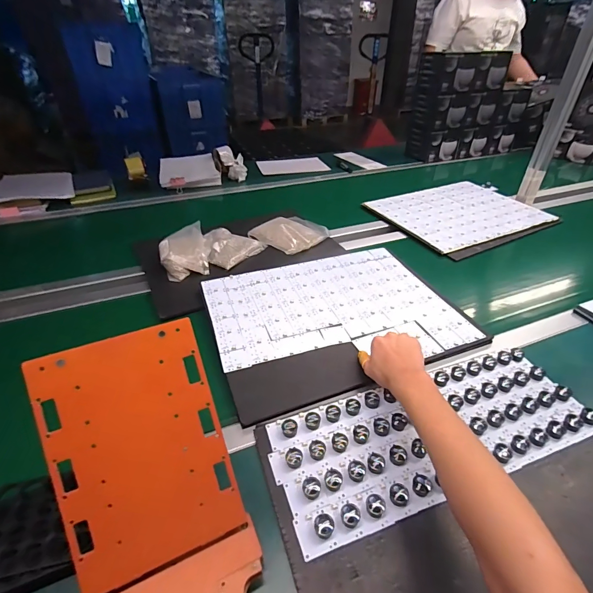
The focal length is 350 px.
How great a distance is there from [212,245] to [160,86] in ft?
5.643

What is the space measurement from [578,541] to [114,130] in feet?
8.461

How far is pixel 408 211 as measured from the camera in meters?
1.089

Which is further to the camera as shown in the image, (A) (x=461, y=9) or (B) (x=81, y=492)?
(A) (x=461, y=9)

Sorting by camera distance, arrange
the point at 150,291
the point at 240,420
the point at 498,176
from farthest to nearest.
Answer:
the point at 498,176 → the point at 150,291 → the point at 240,420

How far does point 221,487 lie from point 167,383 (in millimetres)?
127

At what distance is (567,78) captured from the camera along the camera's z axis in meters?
0.962

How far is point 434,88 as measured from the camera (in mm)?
1368

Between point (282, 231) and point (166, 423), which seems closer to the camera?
point (166, 423)

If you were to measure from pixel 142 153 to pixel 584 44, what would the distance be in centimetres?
216.9

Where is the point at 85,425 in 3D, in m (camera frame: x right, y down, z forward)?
(-0.208, 0.127, 0.346)

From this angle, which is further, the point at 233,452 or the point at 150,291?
the point at 150,291

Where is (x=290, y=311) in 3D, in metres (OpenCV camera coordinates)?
(-0.013, 0.031, 0.706)

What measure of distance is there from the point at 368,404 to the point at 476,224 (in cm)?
73.7

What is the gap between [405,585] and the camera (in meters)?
0.372

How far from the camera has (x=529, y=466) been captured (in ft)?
1.553

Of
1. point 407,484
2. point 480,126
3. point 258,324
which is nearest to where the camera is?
point 407,484

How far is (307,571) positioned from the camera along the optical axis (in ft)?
1.253

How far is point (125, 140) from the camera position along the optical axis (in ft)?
7.076

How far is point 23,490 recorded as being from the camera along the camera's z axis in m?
0.424

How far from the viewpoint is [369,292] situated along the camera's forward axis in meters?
0.758

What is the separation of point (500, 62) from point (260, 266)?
1325mm

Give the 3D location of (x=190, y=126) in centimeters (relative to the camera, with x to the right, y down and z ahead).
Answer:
(-67.6, -107.9, 223.0)
